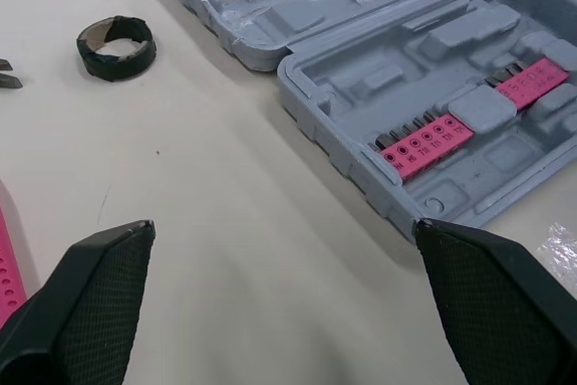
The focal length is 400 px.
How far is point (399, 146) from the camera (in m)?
0.17
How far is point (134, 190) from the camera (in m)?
0.18
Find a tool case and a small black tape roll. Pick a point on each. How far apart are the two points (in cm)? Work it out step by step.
Tool case: pixel (394, 52), depth ≈ 22.3 cm
Small black tape roll: pixel (107, 67), depth ≈ 21.0 cm
Offset in the image plane ≈ 15.9 cm
Depth offset = 22.3 − 21.0 = 1.3 cm
Straight-line distance = √(offset in the image plane² + depth offset²) = √(15.9² + 1.3²) = 16.0 cm
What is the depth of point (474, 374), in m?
0.08
